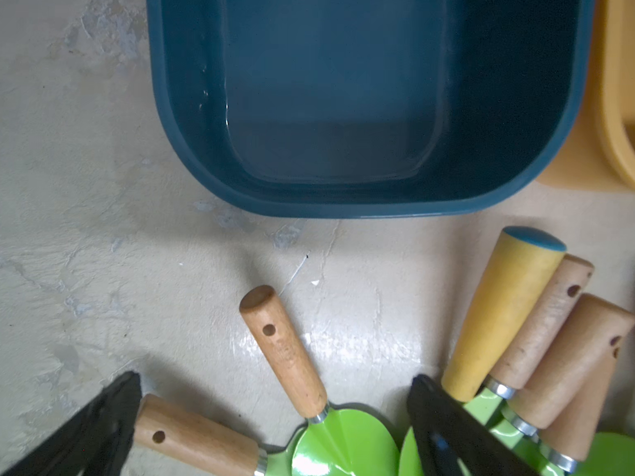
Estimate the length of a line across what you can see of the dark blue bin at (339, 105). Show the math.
Physical span: about 15.7 cm
Opposite edges: (157, 104), (578, 104)
Span in the image = 578 - 157 = 421 px
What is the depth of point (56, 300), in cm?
18.0
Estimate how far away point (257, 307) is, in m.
0.144
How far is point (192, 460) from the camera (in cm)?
16.3
